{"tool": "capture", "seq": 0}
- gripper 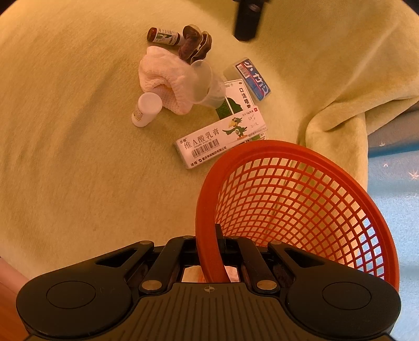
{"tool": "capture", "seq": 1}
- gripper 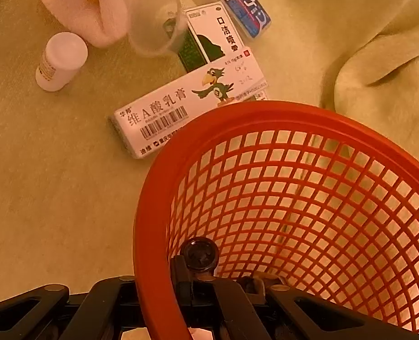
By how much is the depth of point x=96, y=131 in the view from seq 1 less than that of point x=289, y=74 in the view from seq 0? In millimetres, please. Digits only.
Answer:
153
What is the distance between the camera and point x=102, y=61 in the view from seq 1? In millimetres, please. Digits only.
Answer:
250
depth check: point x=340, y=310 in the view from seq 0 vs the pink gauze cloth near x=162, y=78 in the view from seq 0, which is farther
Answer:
pink gauze cloth near x=162, y=78 in the view from seq 0
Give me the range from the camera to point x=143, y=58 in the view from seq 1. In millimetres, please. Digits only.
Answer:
274
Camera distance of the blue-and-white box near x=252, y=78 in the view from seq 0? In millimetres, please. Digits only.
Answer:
327
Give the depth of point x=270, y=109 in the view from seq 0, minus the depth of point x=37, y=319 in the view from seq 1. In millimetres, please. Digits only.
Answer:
315
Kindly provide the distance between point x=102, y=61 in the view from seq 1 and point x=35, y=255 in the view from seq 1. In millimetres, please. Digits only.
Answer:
158
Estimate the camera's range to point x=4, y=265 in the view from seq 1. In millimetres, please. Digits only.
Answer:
183
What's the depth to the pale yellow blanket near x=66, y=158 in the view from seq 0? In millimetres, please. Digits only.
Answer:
177
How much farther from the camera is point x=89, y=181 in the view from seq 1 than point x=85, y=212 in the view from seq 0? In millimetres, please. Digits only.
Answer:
46
